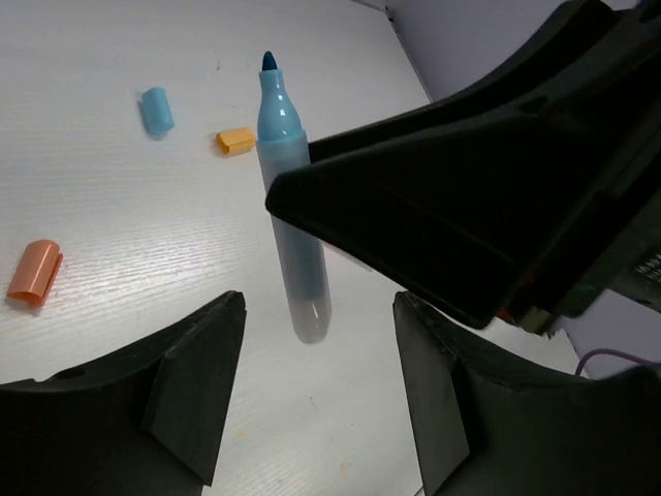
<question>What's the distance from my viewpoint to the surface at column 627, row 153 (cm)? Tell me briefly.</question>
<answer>Close to 9.7 centimetres.</answer>
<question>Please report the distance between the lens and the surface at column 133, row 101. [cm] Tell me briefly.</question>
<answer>Roughly 37.3 centimetres from the viewpoint.</answer>
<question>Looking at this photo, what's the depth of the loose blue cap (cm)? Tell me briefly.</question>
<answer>Estimated at 37.0 centimetres.</answer>
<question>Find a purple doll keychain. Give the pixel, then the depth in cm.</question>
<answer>The camera can't see the purple doll keychain from here.</answer>
